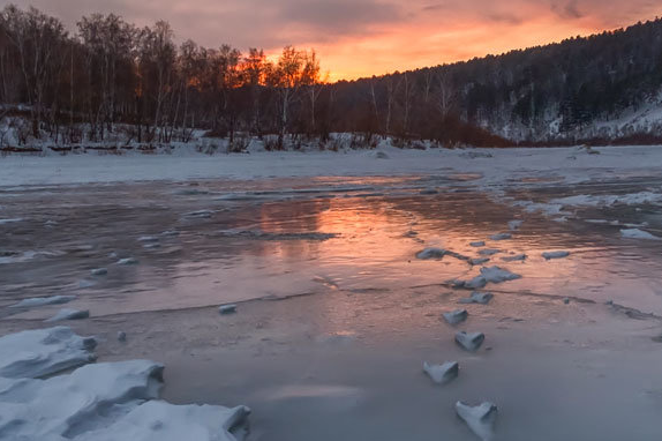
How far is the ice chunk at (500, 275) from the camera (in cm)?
600.0
